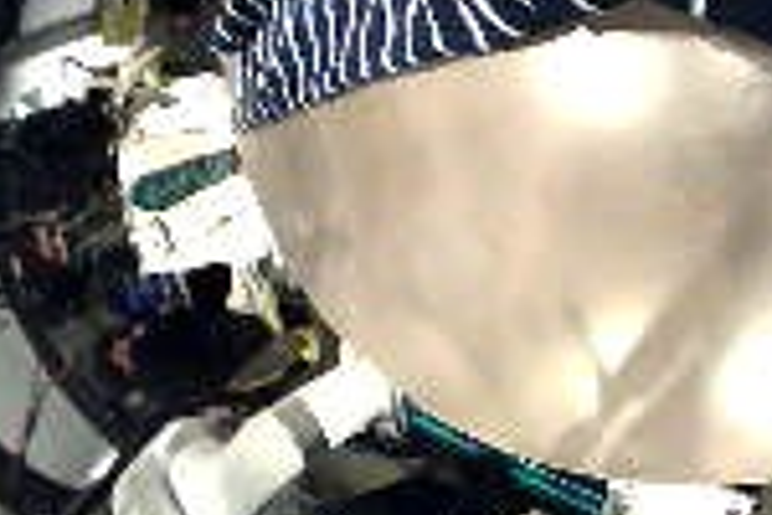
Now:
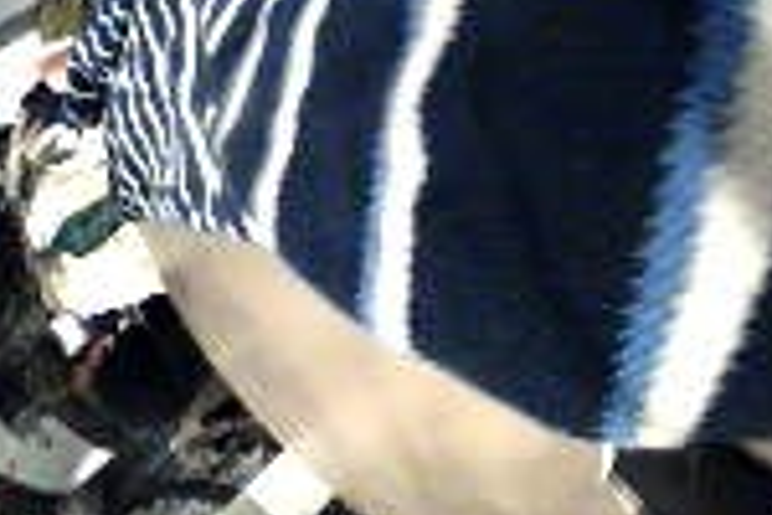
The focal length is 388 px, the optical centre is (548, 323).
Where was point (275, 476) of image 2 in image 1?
[327, 383]
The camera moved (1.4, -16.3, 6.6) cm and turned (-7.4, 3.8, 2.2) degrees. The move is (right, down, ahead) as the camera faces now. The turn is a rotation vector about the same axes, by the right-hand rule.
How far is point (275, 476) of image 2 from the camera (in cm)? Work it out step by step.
In image 1: (327, 383)
Lens distortion: too large to triangulate
Depth ≈ 41.5 cm
